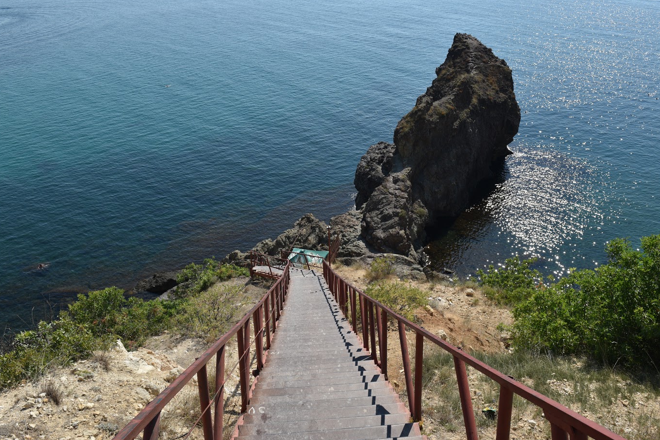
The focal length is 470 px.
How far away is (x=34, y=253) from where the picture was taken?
31190 mm

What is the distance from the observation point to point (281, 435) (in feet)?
14.5

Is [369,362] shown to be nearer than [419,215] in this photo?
Yes

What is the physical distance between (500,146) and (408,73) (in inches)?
1224

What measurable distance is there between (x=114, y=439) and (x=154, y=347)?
10645 mm

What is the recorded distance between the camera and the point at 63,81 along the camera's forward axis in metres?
64.5

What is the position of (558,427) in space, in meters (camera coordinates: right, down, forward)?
(1.16, 1.05, 2.35)

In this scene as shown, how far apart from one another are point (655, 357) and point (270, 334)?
714 cm

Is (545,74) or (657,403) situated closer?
(657,403)

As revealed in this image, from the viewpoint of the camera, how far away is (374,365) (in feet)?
24.5

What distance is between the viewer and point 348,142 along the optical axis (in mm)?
49075

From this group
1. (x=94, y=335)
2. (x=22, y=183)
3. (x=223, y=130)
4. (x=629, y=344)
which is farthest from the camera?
(x=223, y=130)

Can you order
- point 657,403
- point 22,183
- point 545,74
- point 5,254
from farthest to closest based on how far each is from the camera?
point 545,74
point 22,183
point 5,254
point 657,403

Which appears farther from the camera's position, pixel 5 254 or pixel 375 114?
pixel 375 114

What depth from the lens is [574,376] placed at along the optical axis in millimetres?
7693

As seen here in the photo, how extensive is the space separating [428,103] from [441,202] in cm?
807

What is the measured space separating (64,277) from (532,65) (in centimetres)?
6613

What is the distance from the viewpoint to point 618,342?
28.4 feet

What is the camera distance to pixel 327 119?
55.0 meters

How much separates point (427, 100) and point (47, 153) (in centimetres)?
3478

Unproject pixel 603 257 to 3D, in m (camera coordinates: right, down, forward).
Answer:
(17.24, 2.37, 29.36)

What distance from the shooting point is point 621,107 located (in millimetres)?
53411

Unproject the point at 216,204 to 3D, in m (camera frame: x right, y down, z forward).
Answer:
(-9.13, -1.24, 38.39)
